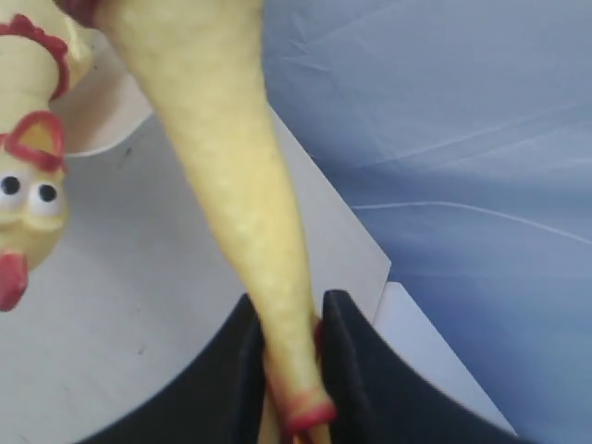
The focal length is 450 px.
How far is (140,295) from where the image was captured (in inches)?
16.41

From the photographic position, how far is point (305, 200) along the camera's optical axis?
59.4cm

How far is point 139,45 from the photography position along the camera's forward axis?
0.076m

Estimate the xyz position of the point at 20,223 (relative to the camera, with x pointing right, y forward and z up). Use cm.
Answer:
(-9.2, 15.4, -0.7)

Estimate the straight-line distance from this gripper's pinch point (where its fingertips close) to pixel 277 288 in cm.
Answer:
3.1

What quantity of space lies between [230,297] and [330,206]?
8.18 inches

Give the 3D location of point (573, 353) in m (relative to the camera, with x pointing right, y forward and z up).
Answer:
(0.524, 0.867, -0.285)

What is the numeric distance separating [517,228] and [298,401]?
69.7 centimetres

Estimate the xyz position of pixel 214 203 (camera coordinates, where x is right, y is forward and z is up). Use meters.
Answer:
(-0.016, 0.087, 0.000)

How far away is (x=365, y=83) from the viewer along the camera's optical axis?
618 millimetres

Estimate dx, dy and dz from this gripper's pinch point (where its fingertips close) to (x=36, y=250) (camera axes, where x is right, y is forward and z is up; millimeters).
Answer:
(-89, 40, 15)

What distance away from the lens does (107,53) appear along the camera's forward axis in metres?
0.411

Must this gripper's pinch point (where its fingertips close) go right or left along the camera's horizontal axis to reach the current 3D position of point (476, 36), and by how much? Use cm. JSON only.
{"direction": "right", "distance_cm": 20.1}

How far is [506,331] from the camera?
918 mm

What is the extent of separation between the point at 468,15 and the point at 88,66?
0.395 m

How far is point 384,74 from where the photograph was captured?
1.954 feet

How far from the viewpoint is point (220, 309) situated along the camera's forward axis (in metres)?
0.480

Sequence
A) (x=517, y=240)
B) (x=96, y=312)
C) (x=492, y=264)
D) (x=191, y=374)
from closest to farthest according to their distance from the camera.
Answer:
(x=191, y=374), (x=96, y=312), (x=517, y=240), (x=492, y=264)

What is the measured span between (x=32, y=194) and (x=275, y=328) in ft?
0.357

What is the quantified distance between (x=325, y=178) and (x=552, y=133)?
28.3 cm

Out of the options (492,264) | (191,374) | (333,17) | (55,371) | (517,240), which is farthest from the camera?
(492,264)

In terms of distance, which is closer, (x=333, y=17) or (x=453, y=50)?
(x=453, y=50)

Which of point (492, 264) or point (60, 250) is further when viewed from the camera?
point (492, 264)

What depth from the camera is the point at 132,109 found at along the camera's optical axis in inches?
11.31

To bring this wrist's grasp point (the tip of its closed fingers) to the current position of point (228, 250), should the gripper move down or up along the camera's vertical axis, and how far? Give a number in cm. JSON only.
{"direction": "up", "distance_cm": 2.2}

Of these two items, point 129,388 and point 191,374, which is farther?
point 129,388

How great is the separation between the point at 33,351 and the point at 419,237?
644 mm
